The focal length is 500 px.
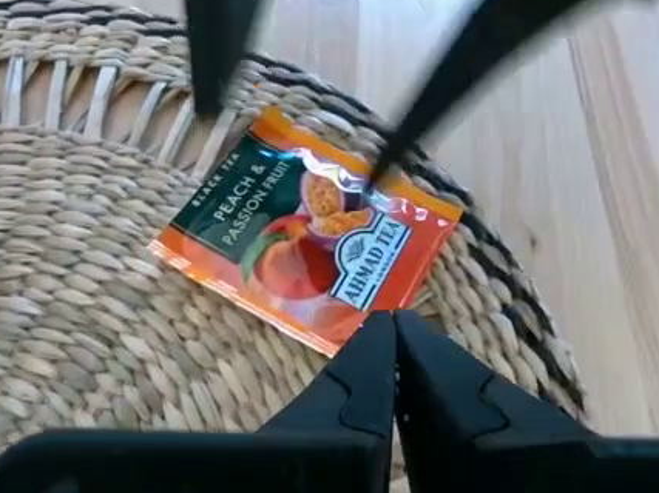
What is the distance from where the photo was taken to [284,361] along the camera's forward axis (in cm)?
14.9

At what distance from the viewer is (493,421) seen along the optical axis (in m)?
0.060

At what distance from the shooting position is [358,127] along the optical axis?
0.619ft

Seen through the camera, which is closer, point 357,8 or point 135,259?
point 135,259

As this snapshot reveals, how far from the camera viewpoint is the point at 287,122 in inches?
7.26

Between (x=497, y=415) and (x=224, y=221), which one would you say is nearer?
(x=497, y=415)

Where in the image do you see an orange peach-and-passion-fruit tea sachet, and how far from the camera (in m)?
(303, 234), 0.163 m

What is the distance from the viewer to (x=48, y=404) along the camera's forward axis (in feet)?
0.455

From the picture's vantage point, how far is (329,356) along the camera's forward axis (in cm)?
14.8

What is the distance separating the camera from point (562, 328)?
16.1 centimetres

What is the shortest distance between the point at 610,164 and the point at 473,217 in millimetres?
67

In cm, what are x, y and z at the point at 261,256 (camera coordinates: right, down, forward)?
(-2.2, 0.3, 16.0)

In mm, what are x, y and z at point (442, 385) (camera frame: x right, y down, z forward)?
(16, 20, 71)

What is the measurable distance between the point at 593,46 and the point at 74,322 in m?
0.237

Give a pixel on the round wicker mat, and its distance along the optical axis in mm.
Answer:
(3, 258), 157 mm

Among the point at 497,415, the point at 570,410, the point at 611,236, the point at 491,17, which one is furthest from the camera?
the point at 611,236

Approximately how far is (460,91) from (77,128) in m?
0.141

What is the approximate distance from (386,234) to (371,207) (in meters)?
0.012

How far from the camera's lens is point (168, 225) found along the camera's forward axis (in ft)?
0.535
